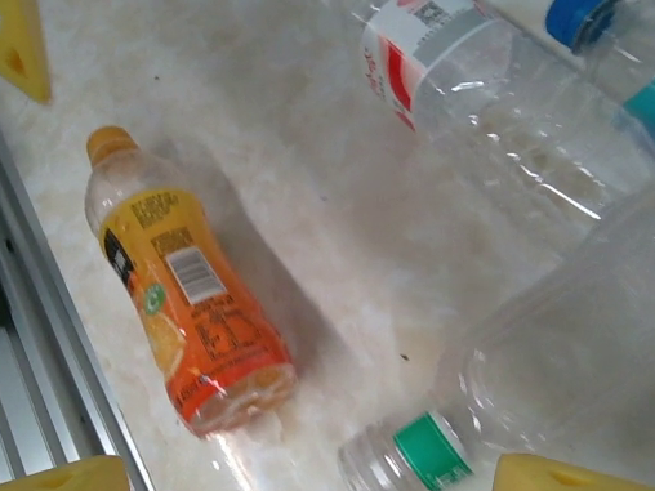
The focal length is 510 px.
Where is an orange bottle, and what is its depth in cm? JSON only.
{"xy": [221, 355], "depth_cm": 22.6}
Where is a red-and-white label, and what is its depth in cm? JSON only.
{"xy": [424, 22], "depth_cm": 24.5}
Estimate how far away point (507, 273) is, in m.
0.258
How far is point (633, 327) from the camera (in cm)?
18.1
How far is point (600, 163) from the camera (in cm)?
20.8
